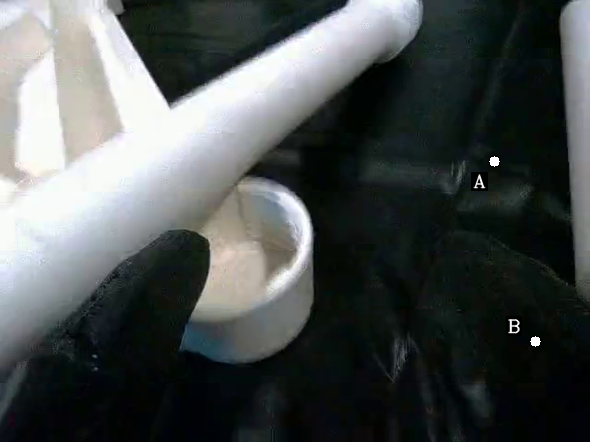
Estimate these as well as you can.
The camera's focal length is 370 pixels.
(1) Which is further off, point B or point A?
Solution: point A
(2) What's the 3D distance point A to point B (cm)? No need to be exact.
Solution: 16 cm
